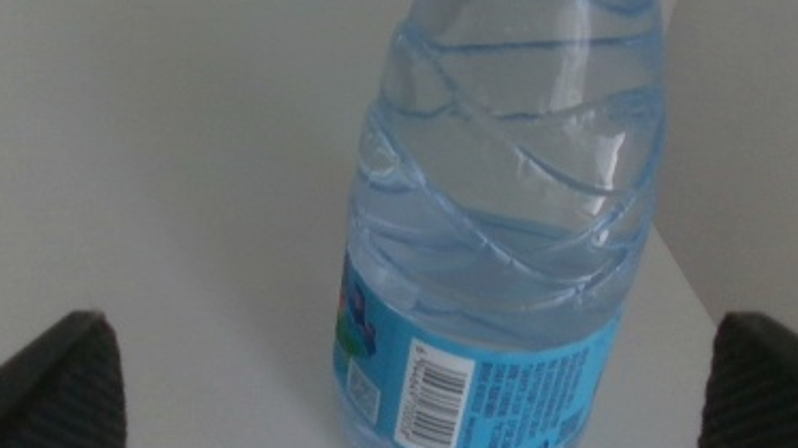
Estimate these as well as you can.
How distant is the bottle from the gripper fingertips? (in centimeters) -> 6.7
